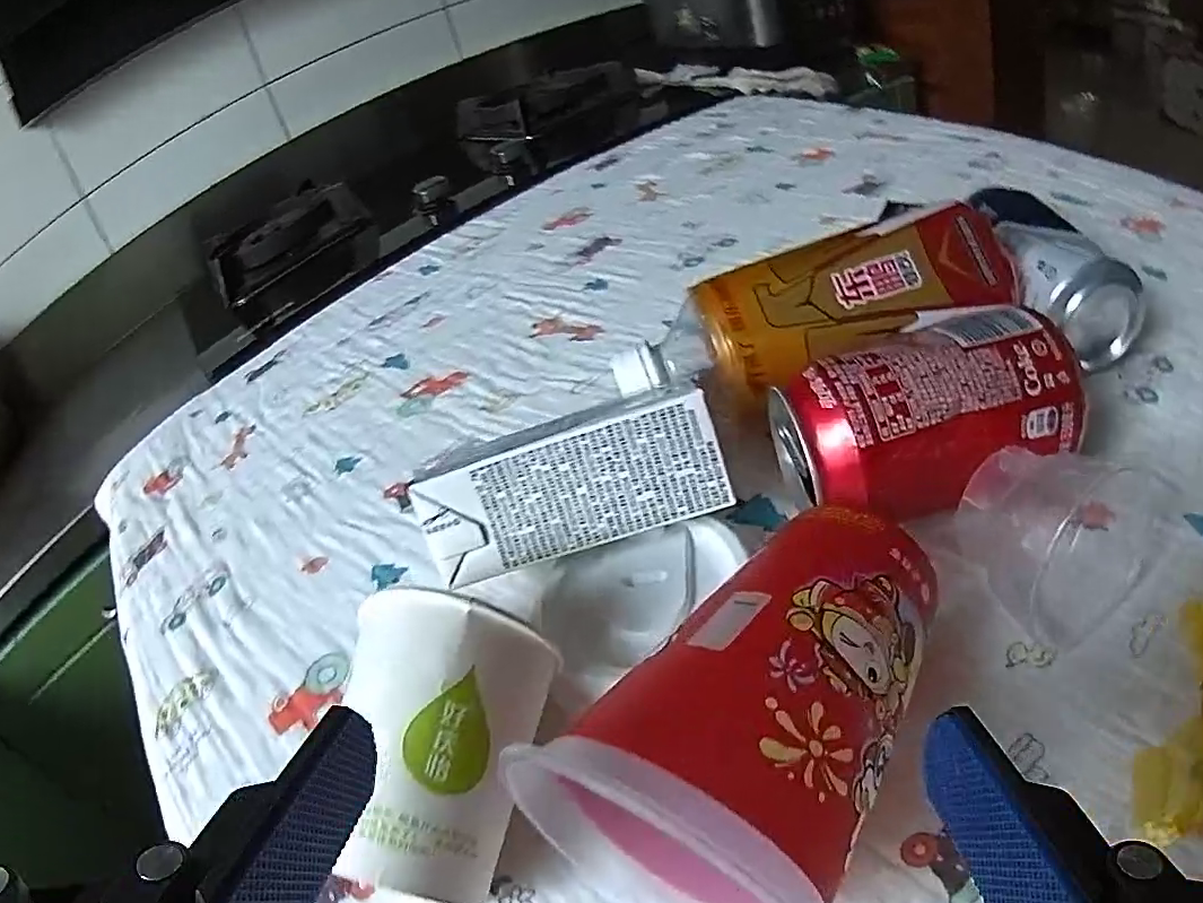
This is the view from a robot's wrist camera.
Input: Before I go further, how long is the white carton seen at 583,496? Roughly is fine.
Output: approximately 10 cm
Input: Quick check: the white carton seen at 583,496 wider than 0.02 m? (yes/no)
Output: yes
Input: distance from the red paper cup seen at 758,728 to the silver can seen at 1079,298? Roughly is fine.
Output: approximately 24 cm
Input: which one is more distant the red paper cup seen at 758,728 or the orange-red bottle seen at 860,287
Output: the orange-red bottle
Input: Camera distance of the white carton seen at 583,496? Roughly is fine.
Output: approximately 23 cm
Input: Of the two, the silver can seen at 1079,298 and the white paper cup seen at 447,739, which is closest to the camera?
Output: the white paper cup
